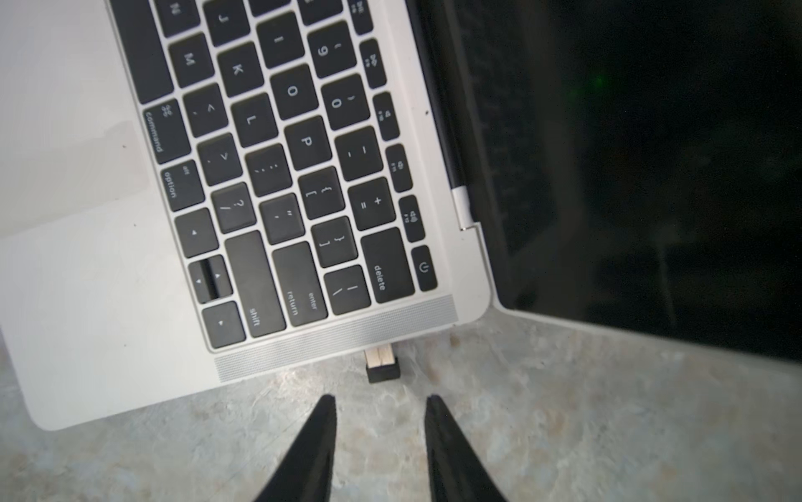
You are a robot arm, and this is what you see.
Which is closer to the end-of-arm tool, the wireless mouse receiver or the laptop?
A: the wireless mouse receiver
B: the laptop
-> A
